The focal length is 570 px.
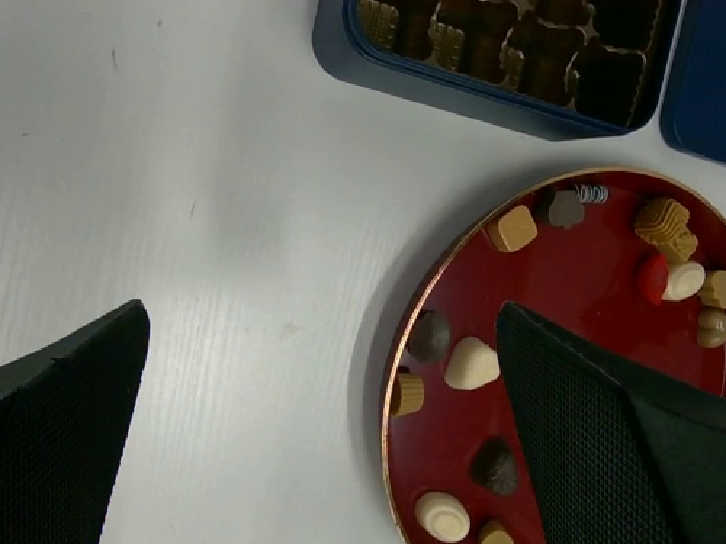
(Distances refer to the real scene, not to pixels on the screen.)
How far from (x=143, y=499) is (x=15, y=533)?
0.802ft

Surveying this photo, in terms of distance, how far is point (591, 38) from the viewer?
30.8cm

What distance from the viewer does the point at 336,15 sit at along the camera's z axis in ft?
0.85

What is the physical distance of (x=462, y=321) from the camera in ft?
1.17

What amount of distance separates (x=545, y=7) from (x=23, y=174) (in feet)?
0.99

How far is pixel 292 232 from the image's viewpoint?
31.2cm

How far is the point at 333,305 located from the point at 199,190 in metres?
0.10

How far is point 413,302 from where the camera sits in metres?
0.33

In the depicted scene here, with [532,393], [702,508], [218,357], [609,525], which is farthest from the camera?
[218,357]

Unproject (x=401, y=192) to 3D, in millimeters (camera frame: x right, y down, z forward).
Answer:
(22, -47, 332)

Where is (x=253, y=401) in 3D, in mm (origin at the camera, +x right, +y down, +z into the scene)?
(-61, 72, 319)

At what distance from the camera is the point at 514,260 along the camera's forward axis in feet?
1.19

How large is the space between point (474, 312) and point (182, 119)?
0.20 m

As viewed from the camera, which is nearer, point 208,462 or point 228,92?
point 228,92

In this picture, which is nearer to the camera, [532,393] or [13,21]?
[532,393]

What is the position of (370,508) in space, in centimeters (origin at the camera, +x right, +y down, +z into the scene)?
(0.5, 14.6, 35.7)

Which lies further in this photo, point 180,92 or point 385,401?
point 385,401

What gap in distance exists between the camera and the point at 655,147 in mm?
393

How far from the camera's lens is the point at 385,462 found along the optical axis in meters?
0.32

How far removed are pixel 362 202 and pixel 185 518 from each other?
20.2 centimetres

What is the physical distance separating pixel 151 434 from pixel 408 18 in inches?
10.31

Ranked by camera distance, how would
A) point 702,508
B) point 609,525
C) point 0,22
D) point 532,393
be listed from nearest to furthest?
point 702,508 → point 609,525 → point 532,393 → point 0,22

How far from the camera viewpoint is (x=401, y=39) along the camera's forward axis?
0.31 metres
